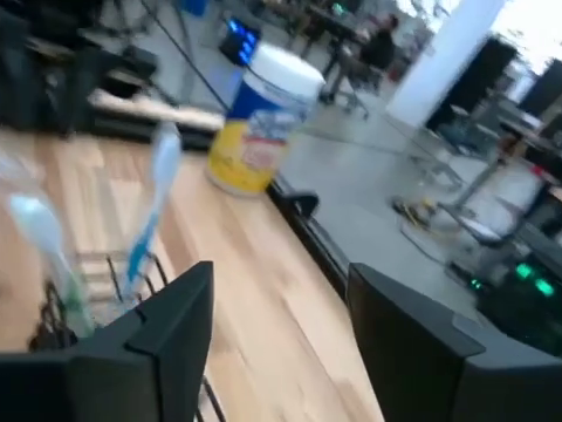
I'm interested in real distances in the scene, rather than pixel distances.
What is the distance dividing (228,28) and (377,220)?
343.6 cm

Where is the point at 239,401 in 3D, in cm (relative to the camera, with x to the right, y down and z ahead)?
(-3.7, 16.8, 33.2)

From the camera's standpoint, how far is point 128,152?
0.558 metres

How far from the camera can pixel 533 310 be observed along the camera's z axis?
100.77 inches

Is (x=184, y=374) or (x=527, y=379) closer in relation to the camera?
(x=527, y=379)

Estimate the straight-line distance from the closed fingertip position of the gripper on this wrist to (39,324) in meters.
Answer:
0.273

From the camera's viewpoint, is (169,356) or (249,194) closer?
(169,356)

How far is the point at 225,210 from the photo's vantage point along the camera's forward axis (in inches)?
22.03

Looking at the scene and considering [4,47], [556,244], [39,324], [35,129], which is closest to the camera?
[4,47]

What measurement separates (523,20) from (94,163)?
5.978m

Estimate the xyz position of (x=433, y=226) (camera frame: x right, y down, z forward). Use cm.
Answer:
(139.1, 14.5, 362.3)

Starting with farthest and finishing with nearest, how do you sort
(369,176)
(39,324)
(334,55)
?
1. (334,55)
2. (369,176)
3. (39,324)

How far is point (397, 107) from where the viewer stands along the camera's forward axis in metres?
6.091

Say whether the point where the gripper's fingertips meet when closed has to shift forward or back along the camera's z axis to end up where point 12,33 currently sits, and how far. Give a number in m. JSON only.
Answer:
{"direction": "forward", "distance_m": 0.132}

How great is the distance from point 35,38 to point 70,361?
323 millimetres

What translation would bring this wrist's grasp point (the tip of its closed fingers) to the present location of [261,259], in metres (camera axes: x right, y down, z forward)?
(-0.027, 0.046, 0.400)

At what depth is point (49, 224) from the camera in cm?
16.3

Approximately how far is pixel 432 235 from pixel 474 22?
11.891ft

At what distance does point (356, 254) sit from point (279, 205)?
6.585 feet

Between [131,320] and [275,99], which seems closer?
[131,320]

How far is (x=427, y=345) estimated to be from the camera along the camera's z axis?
0.224 ft

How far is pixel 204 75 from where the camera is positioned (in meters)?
4.111

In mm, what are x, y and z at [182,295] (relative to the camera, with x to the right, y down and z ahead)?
(-21, 18, 80)

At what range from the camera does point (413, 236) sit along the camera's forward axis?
326.0 cm

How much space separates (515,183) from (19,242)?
455.9cm

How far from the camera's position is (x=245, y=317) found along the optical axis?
41.3 cm

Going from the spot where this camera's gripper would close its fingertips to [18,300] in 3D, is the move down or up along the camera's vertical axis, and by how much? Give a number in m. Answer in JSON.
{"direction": "down", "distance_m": 0.057}
